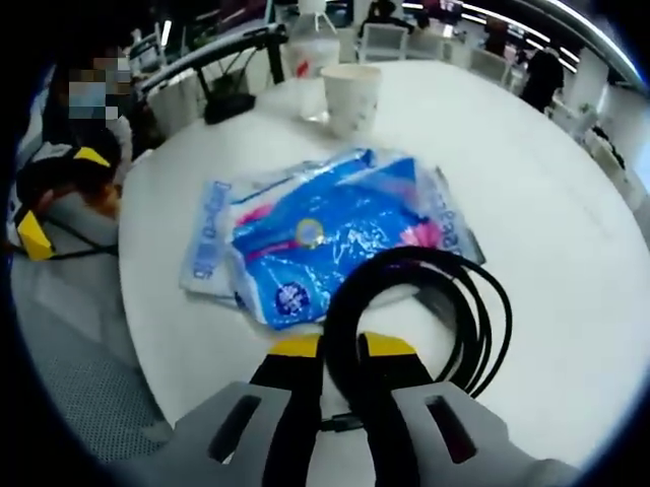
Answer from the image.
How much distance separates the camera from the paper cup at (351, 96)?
17.3 cm
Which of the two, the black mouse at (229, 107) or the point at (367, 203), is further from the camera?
the black mouse at (229, 107)
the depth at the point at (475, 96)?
37.0 cm
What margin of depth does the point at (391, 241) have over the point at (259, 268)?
2.1 cm
